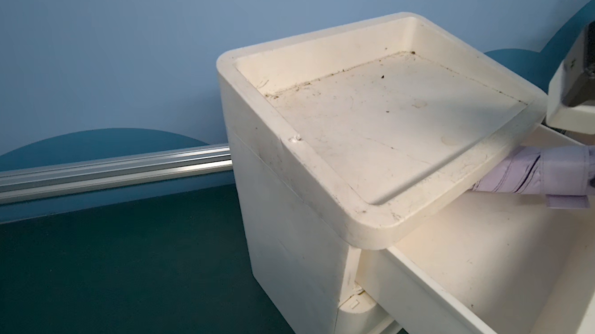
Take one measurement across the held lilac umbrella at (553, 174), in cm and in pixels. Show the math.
True size ≈ 4.2 cm
Edges: (553, 148), (553, 203)
Size in pixels = 203 - 148 = 55 px
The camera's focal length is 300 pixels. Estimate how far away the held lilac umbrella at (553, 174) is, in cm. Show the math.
Depth = focal length * true size / size in pixels = 300 * 4.2 / 55 = 22.9 cm
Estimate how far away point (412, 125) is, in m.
0.26
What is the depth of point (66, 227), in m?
0.45
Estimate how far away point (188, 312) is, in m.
0.38
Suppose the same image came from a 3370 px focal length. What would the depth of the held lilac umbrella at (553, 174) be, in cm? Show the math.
Depth = focal length * true size / size in pixels = 3370 * 4.2 / 55 = 257.3 cm
